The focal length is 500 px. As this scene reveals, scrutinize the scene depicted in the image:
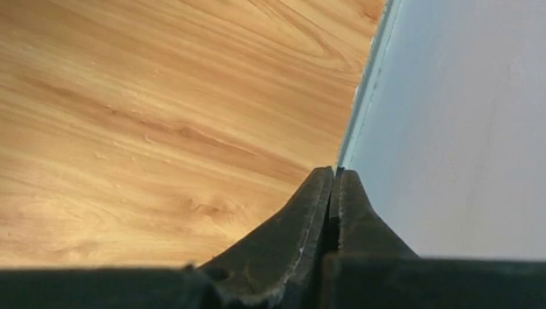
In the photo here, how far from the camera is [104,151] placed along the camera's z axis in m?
0.394

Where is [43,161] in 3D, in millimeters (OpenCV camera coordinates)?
(-158, 4, 378)

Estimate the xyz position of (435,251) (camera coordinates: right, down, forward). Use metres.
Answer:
(0.136, 0.081, 0.409)

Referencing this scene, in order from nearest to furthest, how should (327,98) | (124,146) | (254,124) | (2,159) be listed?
(2,159) < (124,146) < (254,124) < (327,98)

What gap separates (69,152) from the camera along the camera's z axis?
1.260ft

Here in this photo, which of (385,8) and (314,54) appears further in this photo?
(385,8)

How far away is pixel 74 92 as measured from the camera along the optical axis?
1.244 ft

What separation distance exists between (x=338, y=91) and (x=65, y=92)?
232mm

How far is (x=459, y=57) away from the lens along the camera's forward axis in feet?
1.449

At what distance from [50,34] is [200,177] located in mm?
152

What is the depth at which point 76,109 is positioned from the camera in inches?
15.04

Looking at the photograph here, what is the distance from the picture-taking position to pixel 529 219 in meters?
0.344

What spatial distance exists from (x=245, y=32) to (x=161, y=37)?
7.0 centimetres

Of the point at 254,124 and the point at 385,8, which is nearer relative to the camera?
the point at 254,124

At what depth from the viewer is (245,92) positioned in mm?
435

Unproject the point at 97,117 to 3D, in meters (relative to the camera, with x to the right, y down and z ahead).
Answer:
(-0.126, -0.028, 0.388)

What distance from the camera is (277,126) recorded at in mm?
453

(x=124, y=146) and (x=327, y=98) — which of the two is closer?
(x=124, y=146)

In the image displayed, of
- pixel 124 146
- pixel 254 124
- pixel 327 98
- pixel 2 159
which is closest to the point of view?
pixel 2 159

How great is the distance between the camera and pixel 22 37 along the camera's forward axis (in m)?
0.361

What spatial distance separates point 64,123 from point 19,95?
0.033m

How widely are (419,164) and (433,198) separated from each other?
38 mm
